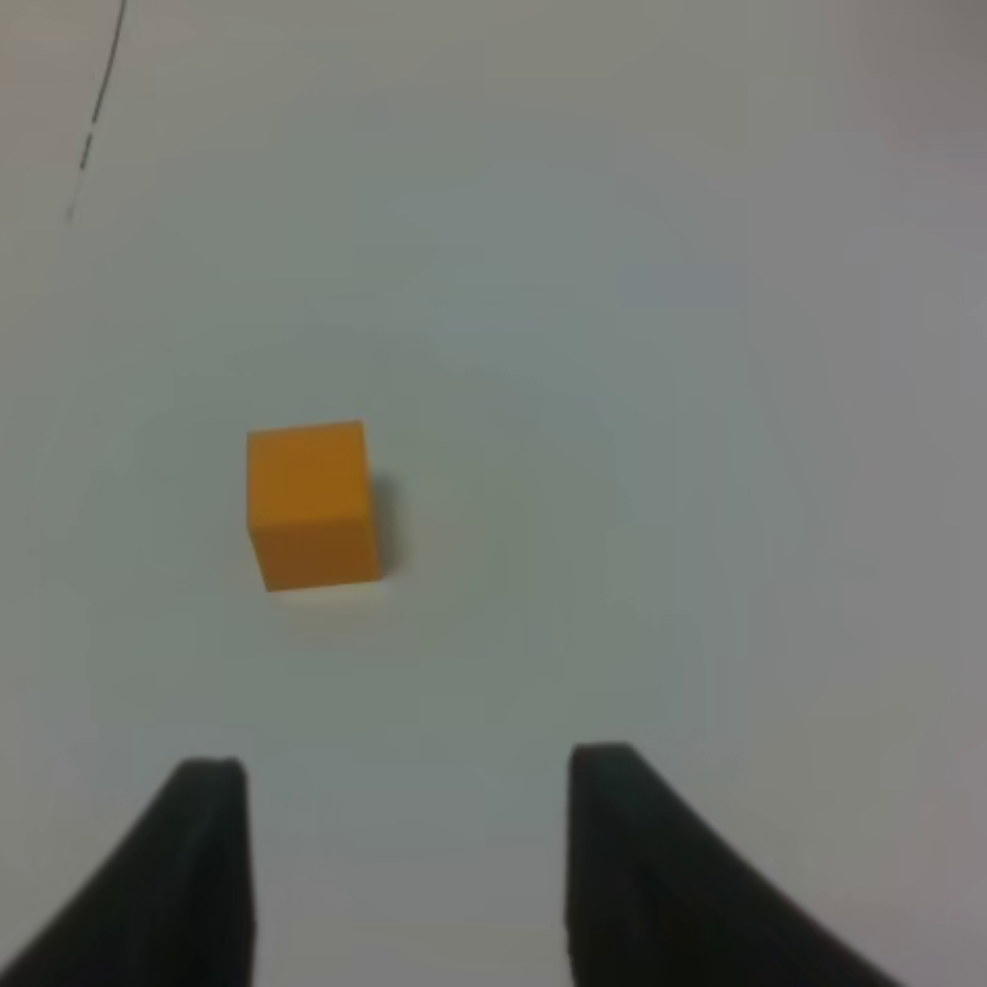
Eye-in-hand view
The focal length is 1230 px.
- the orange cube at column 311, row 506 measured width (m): 0.04
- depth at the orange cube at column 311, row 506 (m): 0.39
